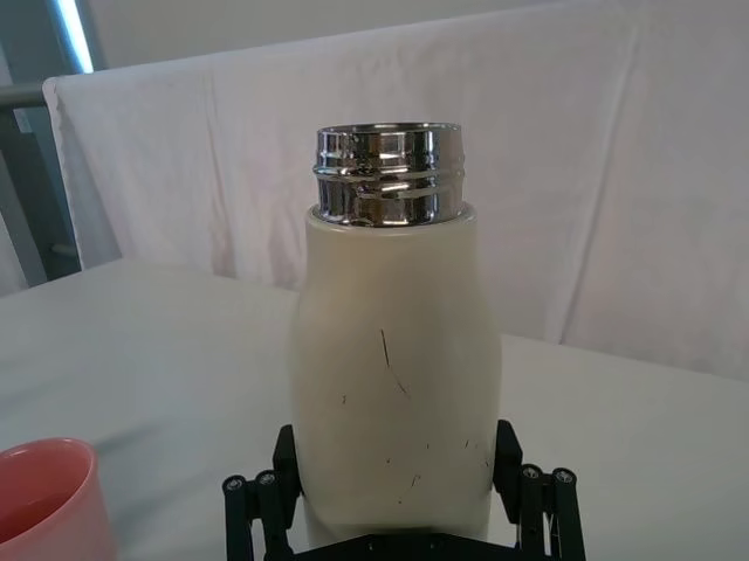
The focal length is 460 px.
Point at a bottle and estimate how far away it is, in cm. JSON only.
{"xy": [396, 338], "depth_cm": 12.0}
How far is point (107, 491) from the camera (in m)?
0.303
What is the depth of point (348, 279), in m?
0.119
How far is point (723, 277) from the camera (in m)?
0.406
